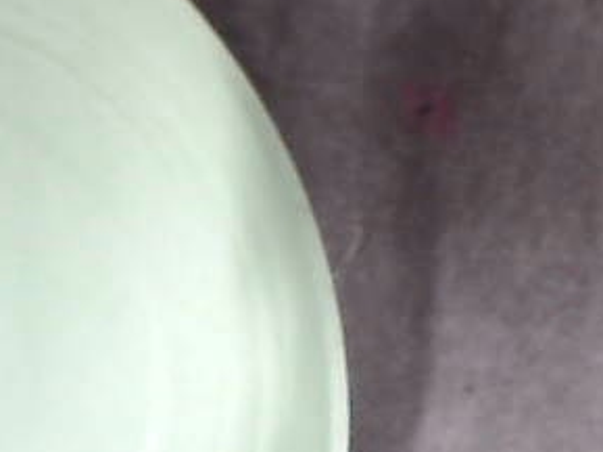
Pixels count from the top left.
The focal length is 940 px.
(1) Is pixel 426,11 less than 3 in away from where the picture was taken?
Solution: no
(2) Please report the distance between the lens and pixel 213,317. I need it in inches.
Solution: 7.6
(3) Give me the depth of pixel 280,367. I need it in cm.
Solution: 18.9
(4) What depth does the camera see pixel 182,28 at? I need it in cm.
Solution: 18.2
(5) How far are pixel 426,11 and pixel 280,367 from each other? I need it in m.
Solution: 0.074
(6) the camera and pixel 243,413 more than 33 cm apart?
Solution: no
